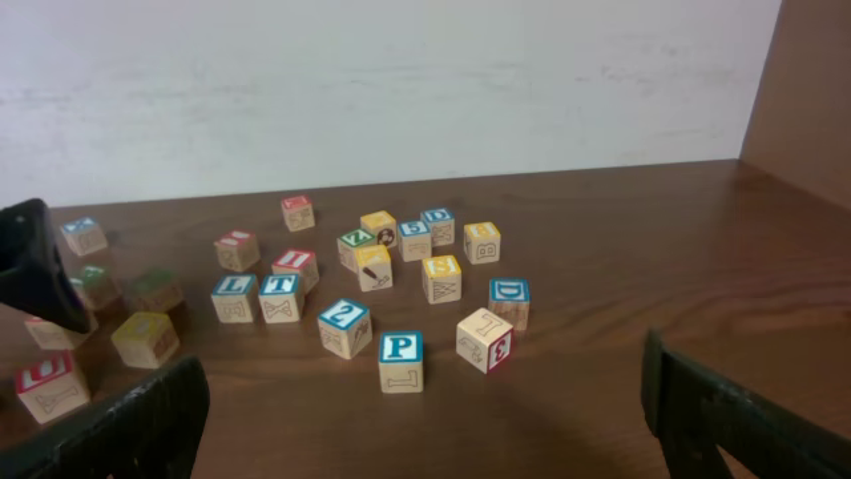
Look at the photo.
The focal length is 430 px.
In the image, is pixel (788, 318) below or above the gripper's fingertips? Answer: above
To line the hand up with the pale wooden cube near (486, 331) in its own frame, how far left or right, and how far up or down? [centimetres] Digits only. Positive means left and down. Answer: -4.5, 11.8
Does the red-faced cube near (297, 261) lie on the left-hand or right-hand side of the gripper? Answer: left
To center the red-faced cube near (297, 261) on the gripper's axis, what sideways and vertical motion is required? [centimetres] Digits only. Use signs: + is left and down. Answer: 11.6, 11.3
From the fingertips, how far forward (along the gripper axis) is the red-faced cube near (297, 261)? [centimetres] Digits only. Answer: 27.9
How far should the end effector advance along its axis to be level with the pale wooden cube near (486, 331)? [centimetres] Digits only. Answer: 18.2
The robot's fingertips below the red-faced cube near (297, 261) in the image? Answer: yes
